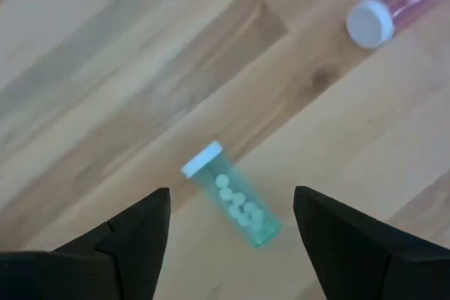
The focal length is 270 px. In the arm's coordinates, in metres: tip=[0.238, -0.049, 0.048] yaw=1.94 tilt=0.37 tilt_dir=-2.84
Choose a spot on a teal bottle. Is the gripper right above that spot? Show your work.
Teal bottle: at (232, 197)
Spot straight below the gripper: (222, 185)
Offset right in the picture ≈ 0.007 m
Offset up in the picture ≈ -0.008 m
Picture right, in the arm's axes = (cos(yaw), sin(yaw)) = (cos(1.94), sin(1.94)) = (-0.361, 0.933)
Picture up, in the arm's axes = (-sin(yaw), cos(yaw)) = (-0.933, -0.361)
Move = offset right × picture right + offset up × picture up = 0.007 × (-0.361, 0.933) + (-0.008) × (-0.933, -0.361) = (0.005, 0.009) m
Goal = tip + move = (0.238, -0.049) + (0.005, 0.009) = (0.243, -0.040) m
Length of the move = √(0.005² + 0.009²) = 0.010 m
Lined up (within 0.02 m)? 0.010 < 0.02, so yes
